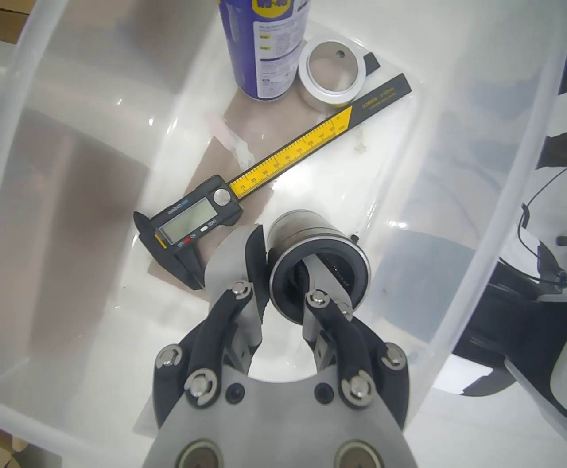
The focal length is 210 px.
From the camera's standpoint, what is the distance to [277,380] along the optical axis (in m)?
0.19

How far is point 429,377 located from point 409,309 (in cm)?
11.0

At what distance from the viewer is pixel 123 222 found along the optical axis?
14.8cm

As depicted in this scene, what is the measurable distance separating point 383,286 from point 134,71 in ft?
0.73

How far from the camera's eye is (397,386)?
63 mm

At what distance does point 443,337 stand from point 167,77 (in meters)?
0.21

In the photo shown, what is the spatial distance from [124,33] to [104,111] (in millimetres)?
36

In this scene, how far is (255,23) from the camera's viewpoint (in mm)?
87

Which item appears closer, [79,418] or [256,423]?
[256,423]

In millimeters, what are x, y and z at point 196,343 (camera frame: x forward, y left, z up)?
(74, 30, -35)

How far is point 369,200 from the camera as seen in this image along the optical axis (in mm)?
173

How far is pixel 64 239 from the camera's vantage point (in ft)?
0.34

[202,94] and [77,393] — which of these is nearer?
[202,94]

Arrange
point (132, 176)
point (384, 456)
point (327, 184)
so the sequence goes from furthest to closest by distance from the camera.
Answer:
point (327, 184) > point (132, 176) > point (384, 456)

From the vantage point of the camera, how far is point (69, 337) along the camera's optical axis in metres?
0.14

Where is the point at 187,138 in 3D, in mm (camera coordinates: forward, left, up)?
(155, 69, 79)

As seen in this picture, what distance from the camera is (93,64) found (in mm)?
81

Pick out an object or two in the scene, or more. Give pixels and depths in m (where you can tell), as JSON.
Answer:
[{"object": "short silver metal cylinder bearing", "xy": [310, 238], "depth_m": 0.106}, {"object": "black-and-yellow digital caliper", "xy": [283, 160], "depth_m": 0.155}, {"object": "clear plastic bin", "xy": [509, 176]}]
